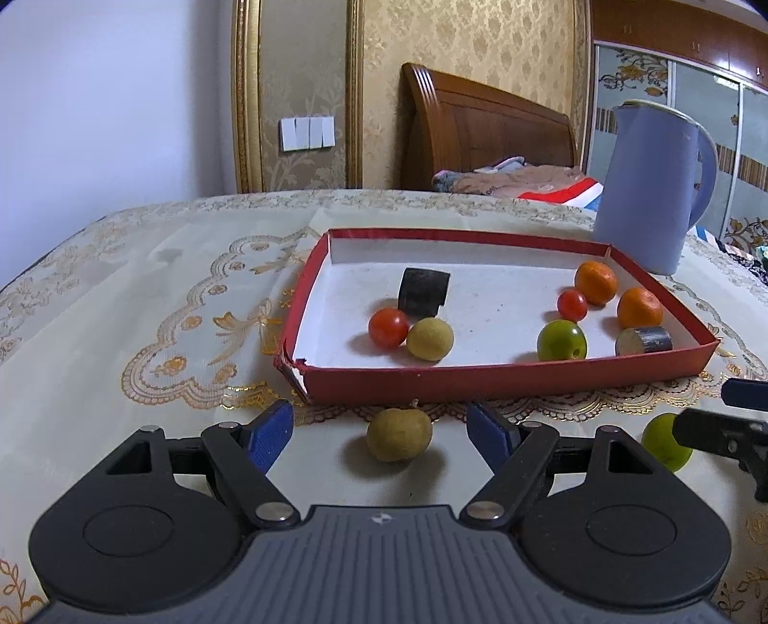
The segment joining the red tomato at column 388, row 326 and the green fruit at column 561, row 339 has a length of 10.9 cm.
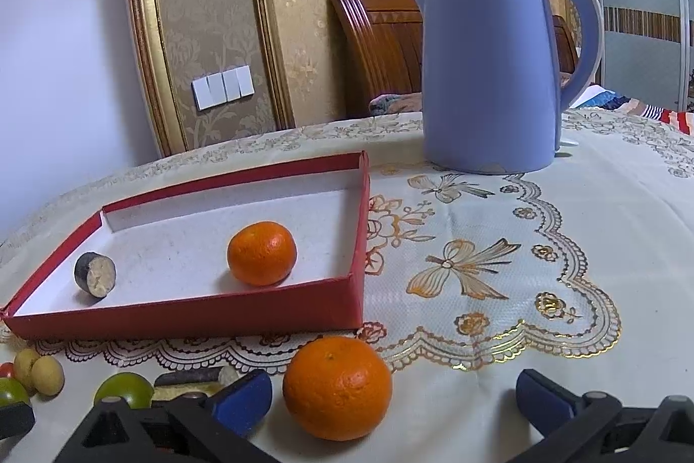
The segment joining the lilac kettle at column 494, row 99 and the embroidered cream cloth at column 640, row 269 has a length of 20.6 cm.
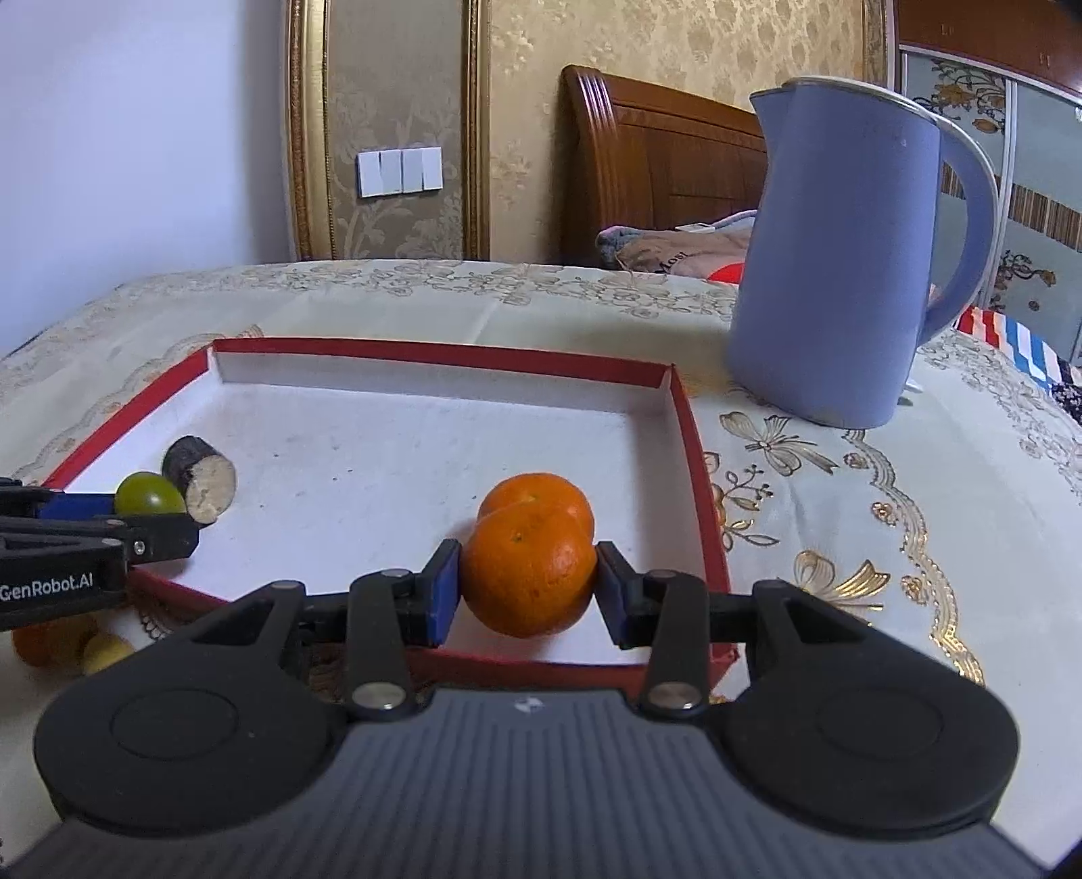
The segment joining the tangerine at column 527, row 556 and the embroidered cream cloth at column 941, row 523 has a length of 25.3 cm.
